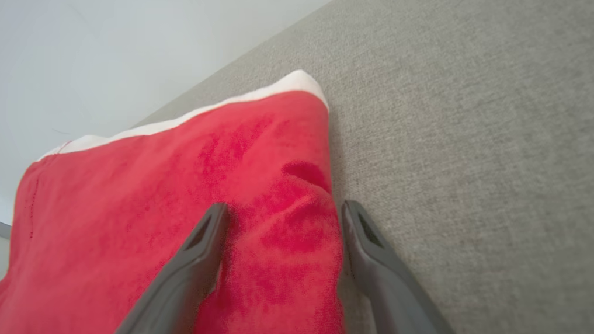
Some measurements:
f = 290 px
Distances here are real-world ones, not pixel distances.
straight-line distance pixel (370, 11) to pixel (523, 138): 4.4 inches
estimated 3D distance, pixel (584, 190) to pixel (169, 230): 5.1 inches
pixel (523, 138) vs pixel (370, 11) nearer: pixel (523, 138)
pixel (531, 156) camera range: 3.0 inches
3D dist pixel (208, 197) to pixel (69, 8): 17.7 inches
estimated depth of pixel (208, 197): 4.4 inches
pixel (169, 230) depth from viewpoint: 4.5 inches
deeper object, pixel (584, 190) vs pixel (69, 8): pixel (69, 8)
